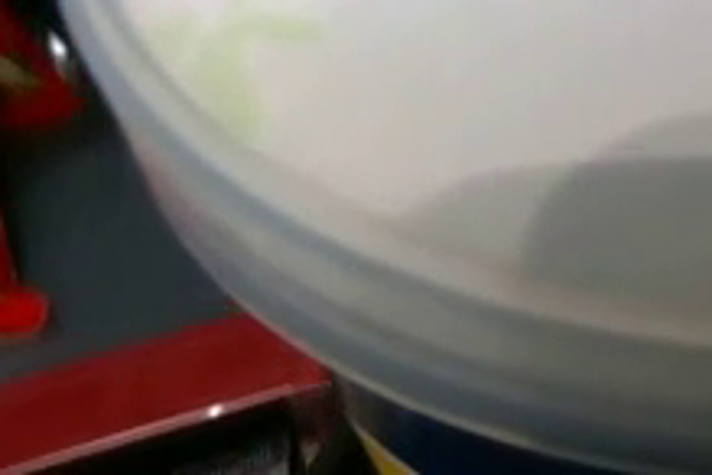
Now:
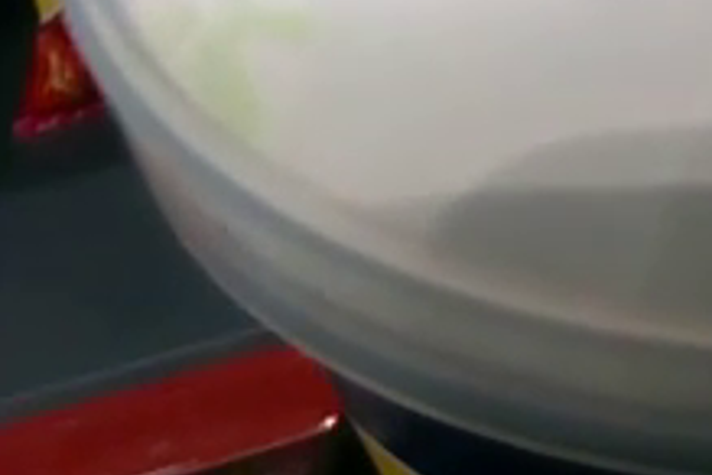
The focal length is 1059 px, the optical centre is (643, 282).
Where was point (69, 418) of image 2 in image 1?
[193, 337]
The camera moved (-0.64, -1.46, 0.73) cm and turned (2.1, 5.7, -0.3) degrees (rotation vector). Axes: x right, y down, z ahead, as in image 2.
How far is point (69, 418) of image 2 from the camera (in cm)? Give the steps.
Same point in image 1: (193, 337)
Lens distortion: small
Without the rotation = (193, 337) rotated by (-2.1, -5.7, 0.3) degrees = (61, 377)
Disparity in y = 377 - 418 = -41 px
Pixels from centre = 377 - 282 = 95 px
Depth = (focal length * move down - pixels from centre * move ahead) / disparity = (1059 * (-1.46) - 95 * 0.73) / (-41) = (-1546.14 - 69.35) / (-41) = -1615.49 / (-41) = 39.4 cm
